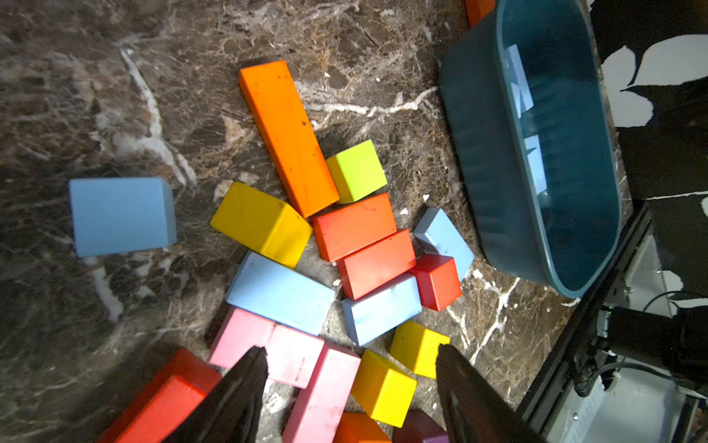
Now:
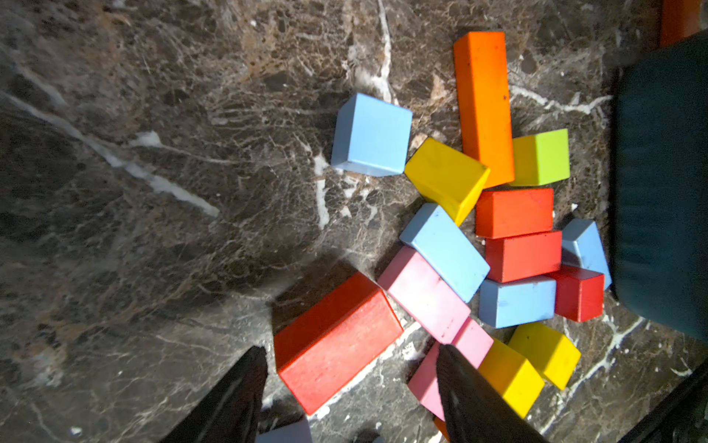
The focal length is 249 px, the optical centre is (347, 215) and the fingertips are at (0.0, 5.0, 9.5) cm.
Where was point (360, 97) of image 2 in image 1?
[76, 183]
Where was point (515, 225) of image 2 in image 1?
[353, 241]
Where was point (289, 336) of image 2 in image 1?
out of view
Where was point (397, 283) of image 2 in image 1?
[220, 350]
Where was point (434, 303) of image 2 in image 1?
[277, 351]
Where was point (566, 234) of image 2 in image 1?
[420, 227]
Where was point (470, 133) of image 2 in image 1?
[279, 166]
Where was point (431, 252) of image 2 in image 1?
[255, 303]
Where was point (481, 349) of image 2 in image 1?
[347, 374]
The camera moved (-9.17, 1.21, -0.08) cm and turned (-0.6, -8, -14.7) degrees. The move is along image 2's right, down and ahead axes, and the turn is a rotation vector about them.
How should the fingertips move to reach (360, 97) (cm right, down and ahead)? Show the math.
Match in image 1: (76, 183)
Lens distortion: small
Without the rotation = (76, 183) rotated by (0.6, 8, 14.7) degrees = (156, 129)
Shift in x = 156 - 360 = -204 px
Pixels from centre = 156 - 347 = -191 px
Depth = (focal length · move right - pixels from centre · move ahead) / shift = (249 · (-9.17) - (-191) · (-0.08)) / (-204) = (-2283.33 - 15.28) / (-204) = -2298.61 / (-204) = 11.3 cm
Right of the camera ≈ 0.6 cm
Down from the camera ≈ -5.0 cm
From the fingertips = (right, down, depth) - fingertips = (0.6, -5.0, 11.3) - (0.0, 5.0, 9.5) = (0.6, -10.0, 1.8) cm
If I closed now, would that point be between the fingertips? no
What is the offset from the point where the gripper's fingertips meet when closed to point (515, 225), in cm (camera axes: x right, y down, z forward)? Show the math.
Match in image 1: (353, 241)
Lens distortion: small
Without the rotation = (353, 241) rotated by (0.6, 8, 14.7) degrees = (381, 244)
Shift in x = 381 - 515 = -134 px
Pixels from centre = 381 - 347 = 34 px
Depth = (focal length · move right - pixels from centre · move ahead) / shift = (249 · (-9.17) - 34 · (-0.08)) / (-134) = (-2283.33 - (-2.72)) / (-134) = -2280.61 / (-134) = 17.0 cm
Right of the camera = (x - centre x) · depth / focal length = (515 - 347) · 17.0 / 249 = 11.5 cm
Down from the camera = (y - centre y) · depth / focal length = (225 - 215) · 17.0 / 249 = 0.7 cm
From the fingertips = (right, down, depth) - fingertips = (11.5, 0.7, 17.0) - (0.0, 5.0, 9.5) = (11.5, -4.3, 7.5) cm
If I closed now, would that point be between the fingertips? no
